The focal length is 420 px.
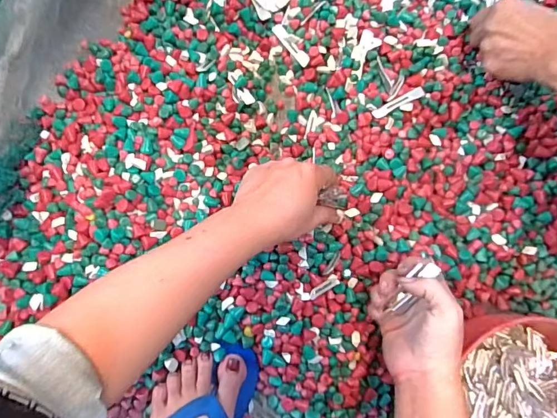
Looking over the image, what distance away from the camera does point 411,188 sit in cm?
48.5

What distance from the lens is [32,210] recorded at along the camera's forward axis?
44.2 cm

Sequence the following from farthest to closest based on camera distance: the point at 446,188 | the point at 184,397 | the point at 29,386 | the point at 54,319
the point at 446,188 → the point at 184,397 → the point at 54,319 → the point at 29,386

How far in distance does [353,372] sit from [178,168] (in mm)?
296

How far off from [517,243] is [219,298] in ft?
1.127

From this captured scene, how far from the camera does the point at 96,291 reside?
301mm

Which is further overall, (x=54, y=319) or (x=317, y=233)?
(x=317, y=233)

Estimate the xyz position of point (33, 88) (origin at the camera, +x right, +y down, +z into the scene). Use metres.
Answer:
(-0.285, -0.140, 0.476)

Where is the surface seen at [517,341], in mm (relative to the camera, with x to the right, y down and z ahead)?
(275, 153, 491)

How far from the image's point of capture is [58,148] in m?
0.462

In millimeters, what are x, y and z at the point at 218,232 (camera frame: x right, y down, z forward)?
(-50, 19, 344)

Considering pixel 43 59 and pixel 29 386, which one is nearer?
pixel 29 386

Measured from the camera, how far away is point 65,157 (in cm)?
45.4

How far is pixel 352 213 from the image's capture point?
47.2cm

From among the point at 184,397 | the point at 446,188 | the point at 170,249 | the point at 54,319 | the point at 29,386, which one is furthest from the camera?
the point at 446,188

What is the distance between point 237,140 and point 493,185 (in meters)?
0.298

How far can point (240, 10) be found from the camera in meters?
0.488

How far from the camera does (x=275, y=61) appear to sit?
50.5 cm

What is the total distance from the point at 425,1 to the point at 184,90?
0.307 meters

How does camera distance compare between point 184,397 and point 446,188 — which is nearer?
point 184,397

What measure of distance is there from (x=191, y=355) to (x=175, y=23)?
0.382 metres

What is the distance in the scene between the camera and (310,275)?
46.4cm

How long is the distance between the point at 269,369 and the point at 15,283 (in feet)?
0.941
